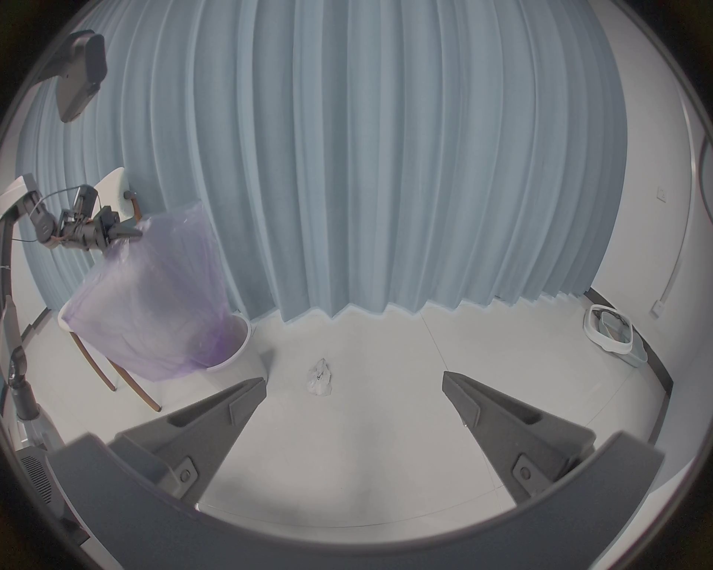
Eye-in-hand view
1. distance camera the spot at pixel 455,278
79.9cm.
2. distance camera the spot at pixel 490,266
77.2cm.
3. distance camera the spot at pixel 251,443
42.9cm.
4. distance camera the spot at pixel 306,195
62.3cm.
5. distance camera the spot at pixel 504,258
73.5cm.
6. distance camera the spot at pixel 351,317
87.5cm.
